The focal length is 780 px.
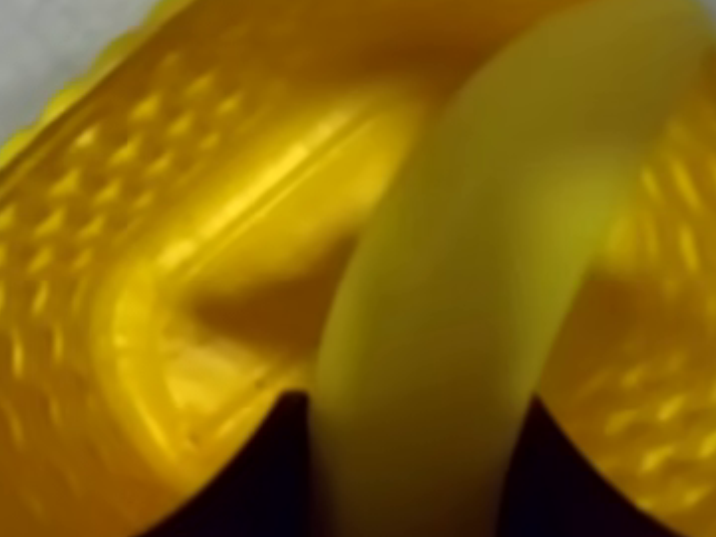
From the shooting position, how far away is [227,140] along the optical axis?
22.5cm

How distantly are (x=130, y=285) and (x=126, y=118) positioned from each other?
0.251 ft

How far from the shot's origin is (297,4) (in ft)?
0.596

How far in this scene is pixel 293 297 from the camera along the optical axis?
0.244 meters

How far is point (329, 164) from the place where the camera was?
0.782 feet

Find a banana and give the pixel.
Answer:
[512, 237]

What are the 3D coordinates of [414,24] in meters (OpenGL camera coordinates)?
(0.015, 0.067, -0.206)

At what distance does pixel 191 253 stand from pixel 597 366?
5.16 inches

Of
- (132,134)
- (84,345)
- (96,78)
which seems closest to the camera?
(96,78)

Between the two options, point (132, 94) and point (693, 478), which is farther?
point (693, 478)

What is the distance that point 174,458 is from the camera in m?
0.230

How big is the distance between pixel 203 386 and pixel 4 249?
0.267ft

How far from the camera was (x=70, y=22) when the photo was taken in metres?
0.244

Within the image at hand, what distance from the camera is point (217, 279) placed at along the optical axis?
243 millimetres

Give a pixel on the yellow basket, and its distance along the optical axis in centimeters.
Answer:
(6, 337), 20.3 centimeters

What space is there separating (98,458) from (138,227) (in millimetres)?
71

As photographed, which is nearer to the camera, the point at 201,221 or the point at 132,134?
the point at 132,134

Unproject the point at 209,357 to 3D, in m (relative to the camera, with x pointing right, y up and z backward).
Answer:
(-0.048, -0.028, -0.244)

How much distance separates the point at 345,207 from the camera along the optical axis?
24.1cm
